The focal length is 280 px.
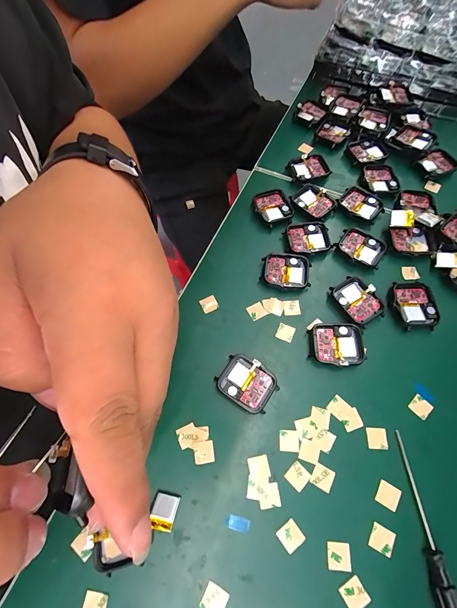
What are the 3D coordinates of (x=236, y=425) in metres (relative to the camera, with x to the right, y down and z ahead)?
(0.007, 0.099, 0.230)

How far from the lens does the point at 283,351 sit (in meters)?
0.26

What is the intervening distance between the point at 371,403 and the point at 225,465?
13.0 centimetres

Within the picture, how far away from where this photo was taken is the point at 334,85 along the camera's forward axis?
0.40m

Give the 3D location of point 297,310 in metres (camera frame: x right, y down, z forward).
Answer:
(0.067, 0.006, 0.270)

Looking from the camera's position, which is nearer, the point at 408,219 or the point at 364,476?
the point at 364,476

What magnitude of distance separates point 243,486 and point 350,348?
142 mm

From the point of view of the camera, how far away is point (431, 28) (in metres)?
0.35

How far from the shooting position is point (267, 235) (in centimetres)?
30.8

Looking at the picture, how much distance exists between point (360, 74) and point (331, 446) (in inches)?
18.45

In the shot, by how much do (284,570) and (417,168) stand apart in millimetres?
417

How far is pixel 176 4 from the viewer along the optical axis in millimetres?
303

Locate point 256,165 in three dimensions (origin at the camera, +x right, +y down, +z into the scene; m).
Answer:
(0.034, -0.169, 0.344)

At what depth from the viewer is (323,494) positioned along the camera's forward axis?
21.1 cm

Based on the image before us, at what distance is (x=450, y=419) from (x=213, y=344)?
0.21 m

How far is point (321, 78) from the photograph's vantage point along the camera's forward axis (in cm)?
40.7

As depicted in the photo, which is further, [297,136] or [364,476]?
[297,136]

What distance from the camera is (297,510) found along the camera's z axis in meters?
0.21

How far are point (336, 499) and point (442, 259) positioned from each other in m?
0.24

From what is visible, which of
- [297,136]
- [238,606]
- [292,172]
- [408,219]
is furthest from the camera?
[297,136]

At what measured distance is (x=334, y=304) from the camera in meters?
0.27

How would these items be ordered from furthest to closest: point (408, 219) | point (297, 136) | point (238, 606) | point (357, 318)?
point (297, 136) → point (408, 219) → point (357, 318) → point (238, 606)

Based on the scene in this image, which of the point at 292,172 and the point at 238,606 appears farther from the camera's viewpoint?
the point at 292,172
